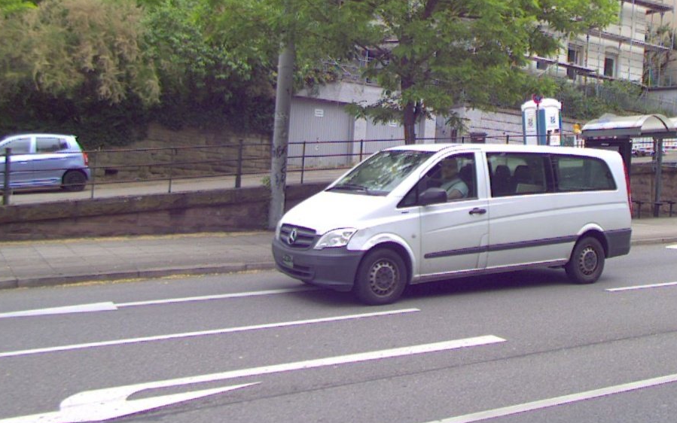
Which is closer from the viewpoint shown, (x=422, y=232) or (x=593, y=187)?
(x=422, y=232)

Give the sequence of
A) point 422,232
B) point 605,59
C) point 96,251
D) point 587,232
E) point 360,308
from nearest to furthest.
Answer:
1. point 360,308
2. point 422,232
3. point 587,232
4. point 96,251
5. point 605,59

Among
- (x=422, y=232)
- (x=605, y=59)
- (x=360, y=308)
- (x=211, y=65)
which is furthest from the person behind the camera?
(x=605, y=59)

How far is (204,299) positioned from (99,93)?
1571cm

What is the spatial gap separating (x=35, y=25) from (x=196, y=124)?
5.69m

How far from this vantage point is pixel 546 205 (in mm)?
9870

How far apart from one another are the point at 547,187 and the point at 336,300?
3417mm

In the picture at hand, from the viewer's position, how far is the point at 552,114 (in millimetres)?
27862

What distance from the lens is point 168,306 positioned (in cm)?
825

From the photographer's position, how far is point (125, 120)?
75.6 ft

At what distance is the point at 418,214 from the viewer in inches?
347

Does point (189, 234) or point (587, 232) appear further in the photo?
point (189, 234)

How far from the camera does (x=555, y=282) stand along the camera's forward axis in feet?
31.9

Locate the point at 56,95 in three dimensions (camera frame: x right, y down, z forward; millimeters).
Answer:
(-8386, -3318, 22518)

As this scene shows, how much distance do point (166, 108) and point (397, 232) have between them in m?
16.4

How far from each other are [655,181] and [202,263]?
1592cm

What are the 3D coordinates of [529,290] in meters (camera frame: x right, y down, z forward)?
(2.42, 0.95, 9.29)

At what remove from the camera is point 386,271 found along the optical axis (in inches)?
341

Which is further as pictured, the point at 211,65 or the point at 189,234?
the point at 211,65

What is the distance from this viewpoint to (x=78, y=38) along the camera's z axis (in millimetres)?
20830

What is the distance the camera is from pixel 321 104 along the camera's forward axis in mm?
26433

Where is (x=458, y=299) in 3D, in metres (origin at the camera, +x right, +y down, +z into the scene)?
(1.42, 1.00, 8.73)

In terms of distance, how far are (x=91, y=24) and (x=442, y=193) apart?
53.6ft
